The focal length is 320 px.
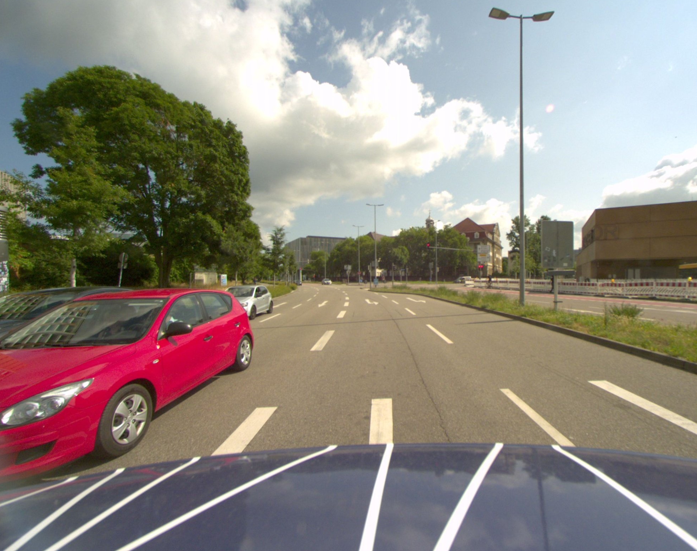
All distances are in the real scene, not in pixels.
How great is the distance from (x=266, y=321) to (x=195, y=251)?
1766 centimetres

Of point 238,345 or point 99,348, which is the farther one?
point 238,345

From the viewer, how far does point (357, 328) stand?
35.0ft

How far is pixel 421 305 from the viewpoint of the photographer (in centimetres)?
1808

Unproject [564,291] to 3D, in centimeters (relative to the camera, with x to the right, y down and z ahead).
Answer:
(1948, 147, 2649)

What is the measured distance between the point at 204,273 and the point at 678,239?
51641 millimetres

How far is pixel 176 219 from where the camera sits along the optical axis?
26.9 m

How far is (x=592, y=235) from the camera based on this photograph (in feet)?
97.4

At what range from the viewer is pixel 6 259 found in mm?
14398

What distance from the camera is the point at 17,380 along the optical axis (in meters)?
3.11

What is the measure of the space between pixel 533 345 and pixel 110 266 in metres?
41.3

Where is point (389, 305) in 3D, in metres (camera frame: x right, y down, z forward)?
(2.63, 1.83, 19.59)

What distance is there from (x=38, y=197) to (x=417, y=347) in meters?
10.3

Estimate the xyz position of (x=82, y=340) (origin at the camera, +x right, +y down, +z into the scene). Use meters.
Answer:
(-3.47, 0.87, 4.80)

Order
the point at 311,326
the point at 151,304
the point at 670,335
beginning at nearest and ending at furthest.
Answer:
the point at 151,304
the point at 670,335
the point at 311,326

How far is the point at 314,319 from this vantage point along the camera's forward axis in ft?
45.5

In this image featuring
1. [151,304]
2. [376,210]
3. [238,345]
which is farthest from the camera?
[376,210]

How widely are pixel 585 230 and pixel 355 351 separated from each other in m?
40.6

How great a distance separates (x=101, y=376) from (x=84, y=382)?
0.12m

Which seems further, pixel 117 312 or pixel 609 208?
pixel 609 208

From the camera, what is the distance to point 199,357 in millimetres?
4455

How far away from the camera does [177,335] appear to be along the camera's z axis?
465 centimetres

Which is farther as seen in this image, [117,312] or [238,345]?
[238,345]
